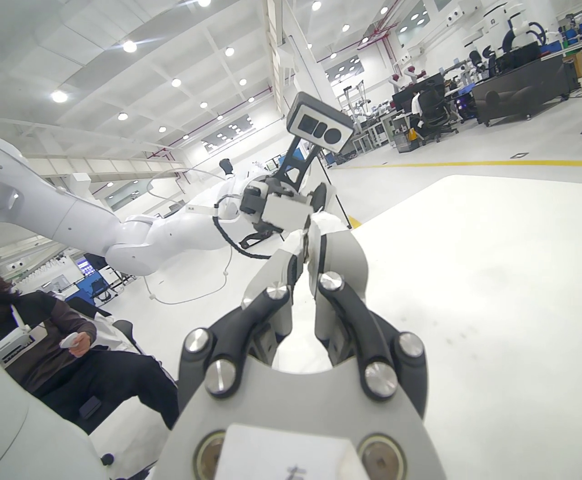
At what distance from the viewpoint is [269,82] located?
18.559ft

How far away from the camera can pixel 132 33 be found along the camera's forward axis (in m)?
2.64

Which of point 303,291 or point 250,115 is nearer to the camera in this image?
point 303,291

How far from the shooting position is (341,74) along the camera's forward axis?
18.956 ft

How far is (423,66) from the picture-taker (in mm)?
5383

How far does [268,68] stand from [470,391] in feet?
21.31

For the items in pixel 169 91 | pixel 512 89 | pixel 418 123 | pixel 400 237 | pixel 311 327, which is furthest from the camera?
pixel 169 91

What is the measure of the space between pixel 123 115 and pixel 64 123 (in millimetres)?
1031

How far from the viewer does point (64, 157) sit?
3830mm

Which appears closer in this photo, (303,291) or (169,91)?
(303,291)

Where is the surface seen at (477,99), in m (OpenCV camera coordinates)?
(2.679, -1.890, 2.988)

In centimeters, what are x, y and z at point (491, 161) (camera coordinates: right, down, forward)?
(197.6, -67.0, 206.8)

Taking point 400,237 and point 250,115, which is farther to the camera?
point 250,115

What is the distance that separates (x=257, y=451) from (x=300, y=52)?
213.70 inches

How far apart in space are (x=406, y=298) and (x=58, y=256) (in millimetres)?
5765

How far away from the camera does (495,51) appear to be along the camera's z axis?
8.615ft

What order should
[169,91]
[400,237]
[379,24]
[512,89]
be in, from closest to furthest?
[400,237] → [512,89] → [169,91] → [379,24]

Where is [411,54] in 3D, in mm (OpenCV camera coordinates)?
(3032, -4488, 5333)

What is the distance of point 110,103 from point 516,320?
5441 millimetres

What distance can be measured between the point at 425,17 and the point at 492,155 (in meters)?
5.22

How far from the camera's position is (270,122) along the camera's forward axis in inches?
225.44

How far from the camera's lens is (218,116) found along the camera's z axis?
563.5 cm

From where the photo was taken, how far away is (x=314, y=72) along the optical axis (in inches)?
168.84
